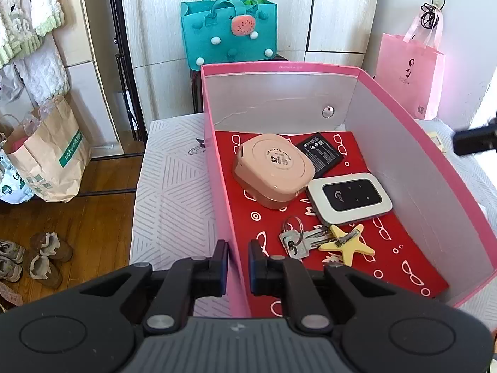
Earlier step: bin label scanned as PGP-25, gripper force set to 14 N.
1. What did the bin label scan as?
PGP-25
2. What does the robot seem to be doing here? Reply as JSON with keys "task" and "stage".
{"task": "probably handling the open box or the small items in it", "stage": "gripper at the near side of the box, no item from inside held"}
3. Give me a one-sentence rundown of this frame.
A black gripper is in front of an open pink-edged box on a patterned cloth, with a few small items and keys lying on a red printed lining, and bags and shoes in the background.
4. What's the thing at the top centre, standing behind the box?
It's a teal bag with white pompom-like dots and a round pink piece on it.
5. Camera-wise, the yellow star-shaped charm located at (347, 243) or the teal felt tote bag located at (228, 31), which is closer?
The yellow star-shaped charm
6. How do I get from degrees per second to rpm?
Divide the degrees per second by 6 to get rpm.
